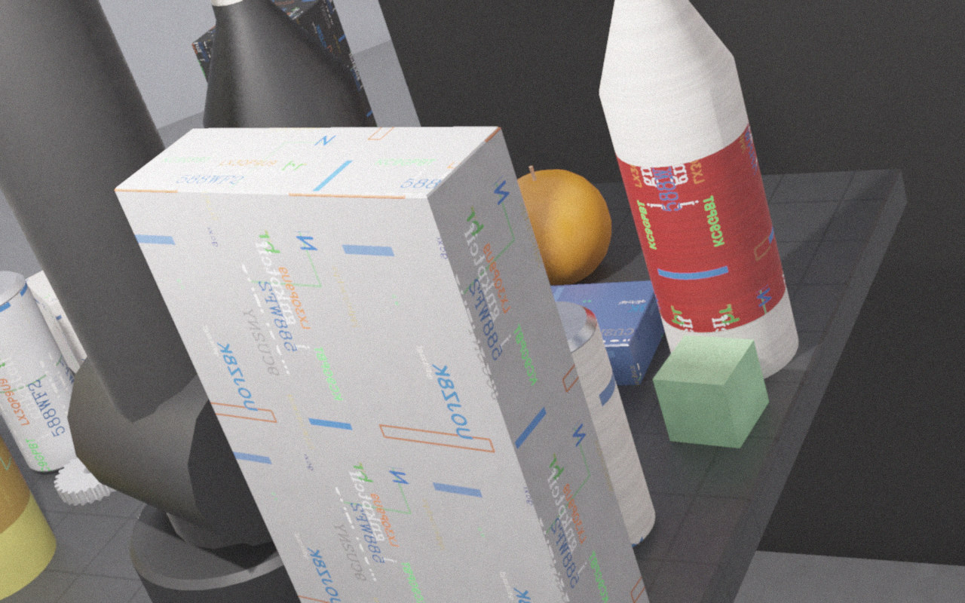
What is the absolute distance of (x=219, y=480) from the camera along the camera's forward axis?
842 millimetres

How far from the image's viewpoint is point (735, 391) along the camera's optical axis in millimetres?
888

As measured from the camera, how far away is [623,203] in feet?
3.892

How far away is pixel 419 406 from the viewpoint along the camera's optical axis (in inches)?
27.49

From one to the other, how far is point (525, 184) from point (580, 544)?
40.0cm

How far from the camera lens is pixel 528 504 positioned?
0.697 meters

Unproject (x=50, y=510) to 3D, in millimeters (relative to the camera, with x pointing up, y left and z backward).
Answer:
(-136, 282, -1051)

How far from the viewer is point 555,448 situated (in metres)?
0.707

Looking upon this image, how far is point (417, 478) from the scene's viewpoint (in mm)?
729

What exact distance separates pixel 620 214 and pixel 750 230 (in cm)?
27.4

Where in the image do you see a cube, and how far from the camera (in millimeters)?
[712,390], 882 millimeters

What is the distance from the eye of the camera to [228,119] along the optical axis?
873mm

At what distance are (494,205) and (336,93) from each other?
247mm

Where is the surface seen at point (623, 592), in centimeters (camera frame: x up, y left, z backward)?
(-13.8, -6.7, -76.3)

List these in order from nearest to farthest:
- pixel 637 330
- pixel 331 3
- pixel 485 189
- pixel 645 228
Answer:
1. pixel 485 189
2. pixel 645 228
3. pixel 637 330
4. pixel 331 3

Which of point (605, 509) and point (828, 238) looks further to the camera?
point (828, 238)

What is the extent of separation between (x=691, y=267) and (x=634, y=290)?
10.8cm

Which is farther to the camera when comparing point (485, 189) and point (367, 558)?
point (367, 558)
